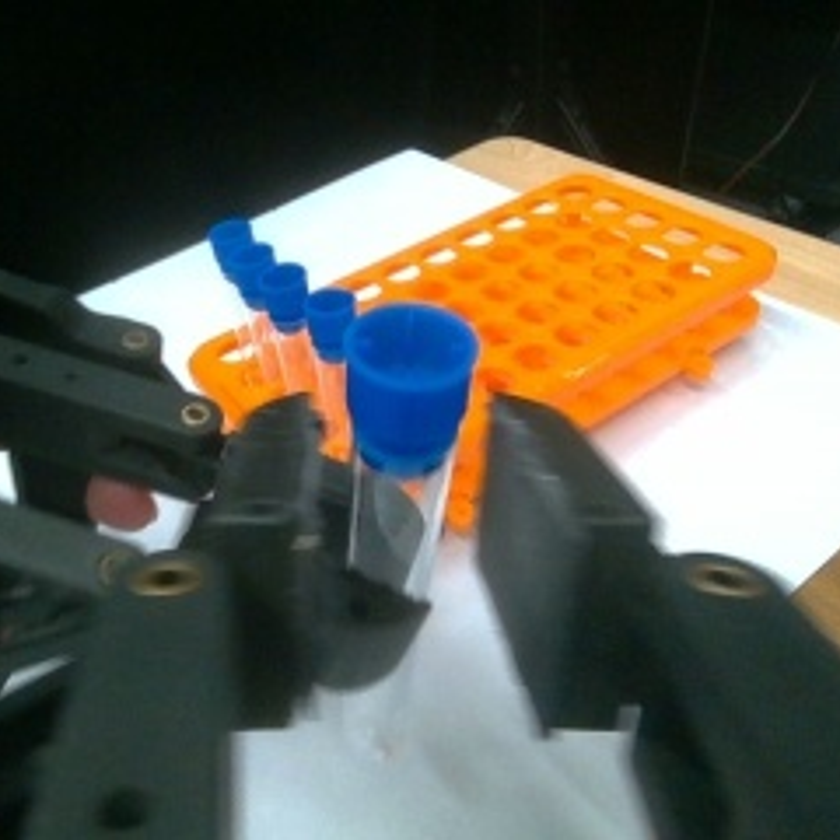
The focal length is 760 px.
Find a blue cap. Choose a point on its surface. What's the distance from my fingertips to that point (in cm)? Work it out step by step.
Where the fingertips would meet: pixel (383, 477), depth ≈ 11.2 cm
Blue cap: pixel (411, 341), depth ≈ 9.5 cm
Ahead = object depth - fingertip depth = 9.5 - 11.2 = -1.7 cm
Right of the fingertips ≈ 0.2 cm
Down from the fingertips ≈ -1.8 cm
Straight-line distance = sqrt(ahead^2 + right^2 + down^2) = sqrt((-1.7)^2 + 0.2^2 + (-1.8)^2) = 2.5 cm
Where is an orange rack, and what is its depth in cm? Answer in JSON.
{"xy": [600, 281], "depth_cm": 33.2}
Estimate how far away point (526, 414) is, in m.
0.100
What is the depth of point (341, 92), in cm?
130.0
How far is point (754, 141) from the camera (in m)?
1.344
